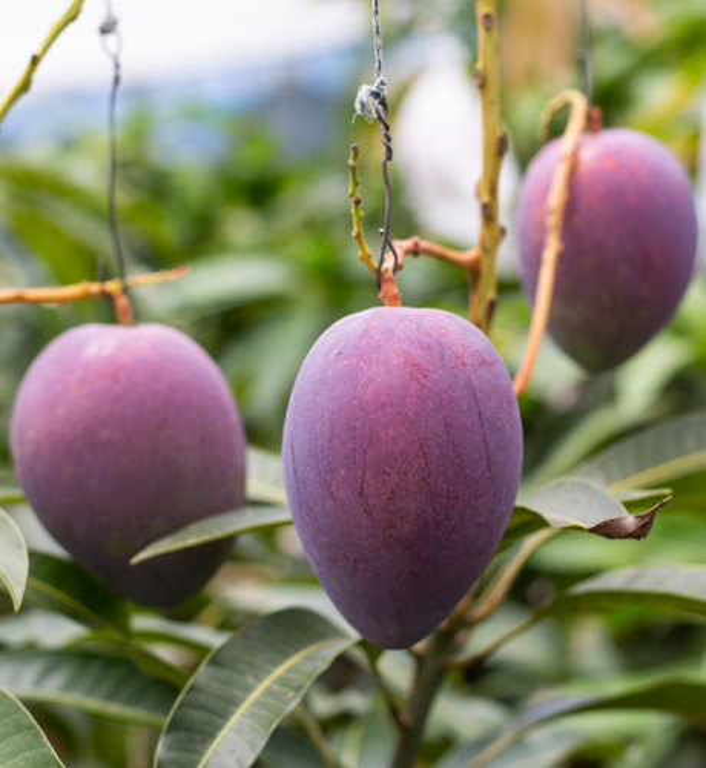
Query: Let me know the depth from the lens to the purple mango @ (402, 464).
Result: 49.9 centimeters
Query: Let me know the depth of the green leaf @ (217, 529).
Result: 60.3 centimeters
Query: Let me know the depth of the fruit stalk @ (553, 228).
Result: 63.9 centimeters
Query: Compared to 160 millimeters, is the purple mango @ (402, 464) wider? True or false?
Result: false
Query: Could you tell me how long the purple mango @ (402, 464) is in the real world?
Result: 12.0 centimeters
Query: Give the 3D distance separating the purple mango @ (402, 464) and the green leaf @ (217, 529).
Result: 13.3 centimeters
